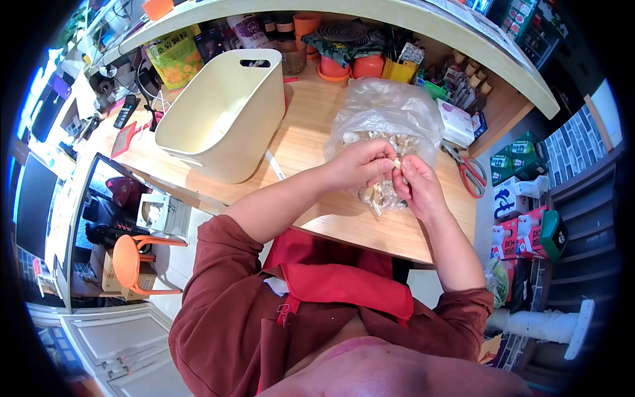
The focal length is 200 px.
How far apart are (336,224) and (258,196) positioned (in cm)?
14.8

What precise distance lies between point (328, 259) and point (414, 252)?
380 millimetres

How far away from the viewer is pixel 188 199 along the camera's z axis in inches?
40.03

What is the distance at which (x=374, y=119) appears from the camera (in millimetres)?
280

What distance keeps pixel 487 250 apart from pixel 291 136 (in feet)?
5.160

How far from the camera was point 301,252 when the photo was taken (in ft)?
1.906

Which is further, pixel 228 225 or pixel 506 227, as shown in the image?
pixel 506 227

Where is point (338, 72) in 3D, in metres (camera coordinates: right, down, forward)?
(0.047, -0.328, 0.436)

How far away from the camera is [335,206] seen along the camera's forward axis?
37.3cm

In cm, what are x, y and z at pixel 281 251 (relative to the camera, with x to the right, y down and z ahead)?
(-11.3, 14.5, 58.5)

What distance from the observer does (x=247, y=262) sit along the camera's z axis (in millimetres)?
281

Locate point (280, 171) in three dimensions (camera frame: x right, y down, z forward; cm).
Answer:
(-7.6, -6.1, 39.0)

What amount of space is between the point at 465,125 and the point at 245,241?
52.9cm

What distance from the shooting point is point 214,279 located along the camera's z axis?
221 mm

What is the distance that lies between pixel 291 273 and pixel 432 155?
1.022ft

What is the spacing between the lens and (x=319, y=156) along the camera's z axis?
400mm

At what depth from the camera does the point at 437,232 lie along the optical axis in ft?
0.990

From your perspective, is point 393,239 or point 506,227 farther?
point 506,227

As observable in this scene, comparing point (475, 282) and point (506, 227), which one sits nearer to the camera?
point (475, 282)

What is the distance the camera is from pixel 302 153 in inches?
15.83

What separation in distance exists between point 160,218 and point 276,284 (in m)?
1.101
